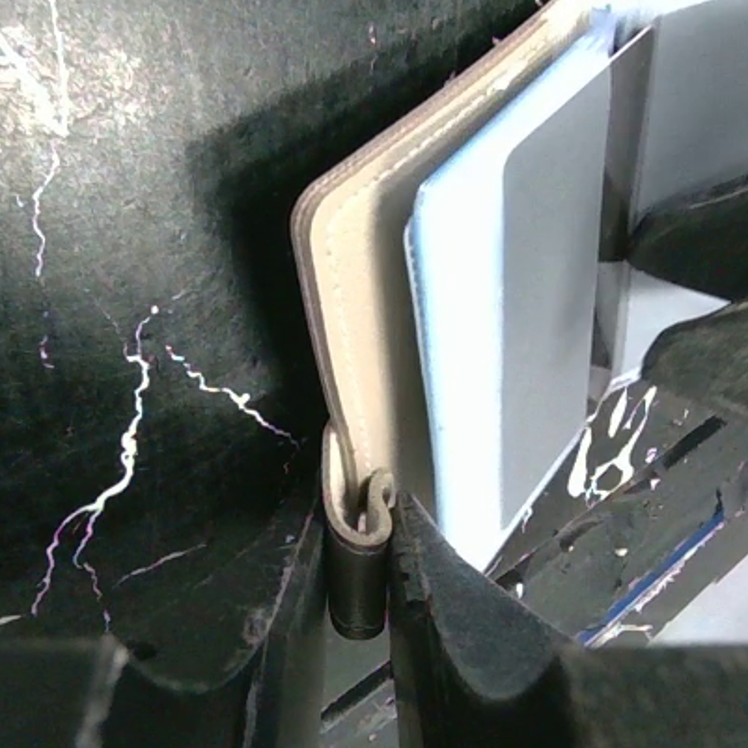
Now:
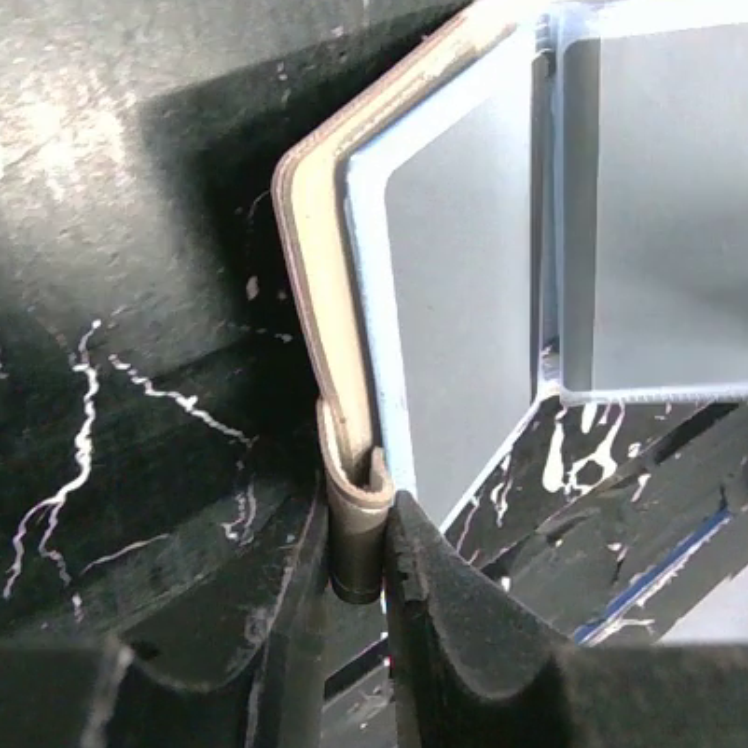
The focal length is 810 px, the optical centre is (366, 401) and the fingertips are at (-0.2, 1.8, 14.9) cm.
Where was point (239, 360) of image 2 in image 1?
[292, 358]
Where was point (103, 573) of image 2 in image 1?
[137, 586]
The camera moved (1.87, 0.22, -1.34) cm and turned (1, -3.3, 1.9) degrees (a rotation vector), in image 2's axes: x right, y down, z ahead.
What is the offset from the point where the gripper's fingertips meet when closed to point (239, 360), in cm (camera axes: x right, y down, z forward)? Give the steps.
In image 1: (292, 358)
Lens distortion: small
With the camera's turn undone = (292, 358) rotated by (-1, 3.3, -1.9) degrees = (338, 374)
Disparity in x = 338 - 239 = 99 px
Pixels from centre = 338 - 366 = -28 px
Depth = (focal length * move right - pixels from centre * move ahead) / disparity = (810 * 1.87 - (-28) * (-1.34)) / 99 = (1514.7 - 37.52) / 99 = 1477.18 / 99 = 14.9 cm
Right of the camera = (x - centre x) * depth / focal length = (239 - 366) * 14.9 / 810 = -2.3 cm
Down from the camera = (y - centre y) * depth / focal length = (360 - 401) * 14.9 / 810 = -0.8 cm
Offset = (right, down, depth) - fingertips = (-2.3, -0.8, 14.9) - (-0.2, 1.8, 14.9) = (-2.1, -2.6, 0.0) cm
If I closed now, would that point be between the fingertips? no
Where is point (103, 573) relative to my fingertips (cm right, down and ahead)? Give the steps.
In image 1: (137, 586)
Lens distortion: small
With the camera's turn undone = (137, 586) rotated by (-1, 3.3, -1.9) degrees = (192, 605)
Disparity in x = 192 - 103 = 89 px
Pixels from centre = 192 - 366 = -174 px
Depth = (focal length * move right - pixels from centre * move ahead) / disparity = (810 * 1.87 - (-174) * (-1.34)) / 89 = (1514.7 - 233.16) / 89 = 1281.54 / 89 = 14.4 cm
Right of the camera = (x - centre x) * depth / focal length = (103 - 366) * 14.4 / 810 = -4.7 cm
Down from the camera = (y - centre y) * depth / focal length = (573 - 401) * 14.4 / 810 = 3.1 cm
Offset = (right, down, depth) - fingertips = (-4.7, 3.1, 14.4) - (-0.2, 1.8, 14.9) = (-4.5, 1.3, -0.5) cm
If I closed now, would that point be between the fingertips? maybe
